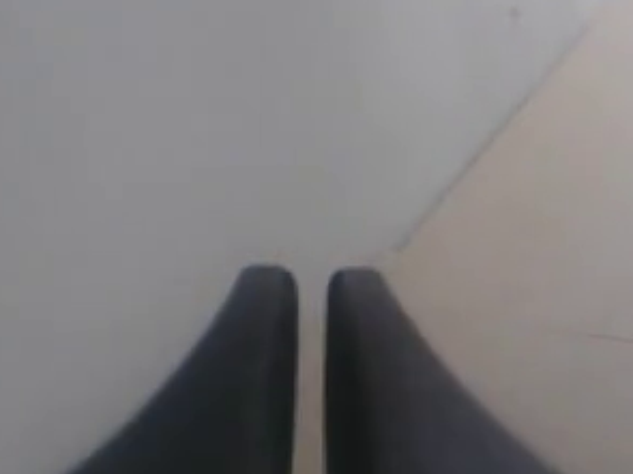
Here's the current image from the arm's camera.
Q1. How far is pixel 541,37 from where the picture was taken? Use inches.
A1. about 44.5 inches

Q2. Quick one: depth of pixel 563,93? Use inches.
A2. about 45.3 inches

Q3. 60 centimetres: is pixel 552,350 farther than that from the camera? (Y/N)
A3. Y

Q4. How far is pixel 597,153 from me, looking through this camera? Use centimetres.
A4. about 101.1 centimetres

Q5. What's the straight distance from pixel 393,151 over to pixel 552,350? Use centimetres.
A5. about 21.2 centimetres

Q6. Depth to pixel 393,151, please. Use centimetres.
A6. about 87.7 centimetres

